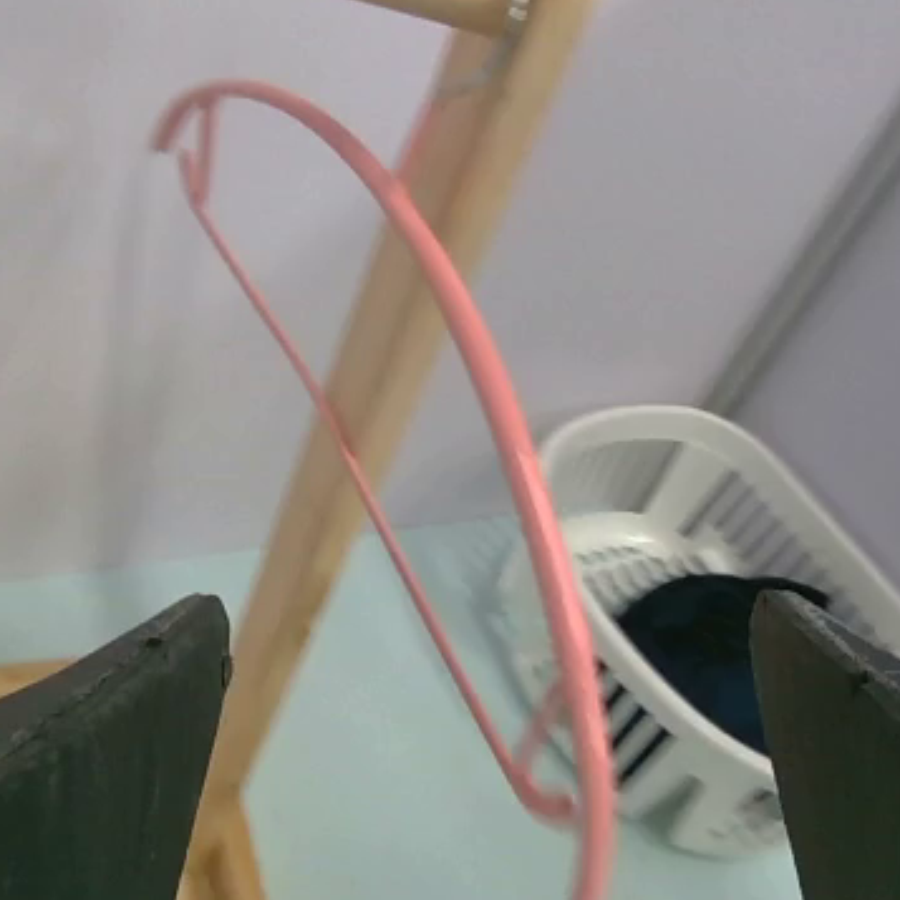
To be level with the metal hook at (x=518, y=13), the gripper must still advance 0.21 m.
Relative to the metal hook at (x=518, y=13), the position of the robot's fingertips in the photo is lower.
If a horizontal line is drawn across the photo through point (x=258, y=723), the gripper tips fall above it.
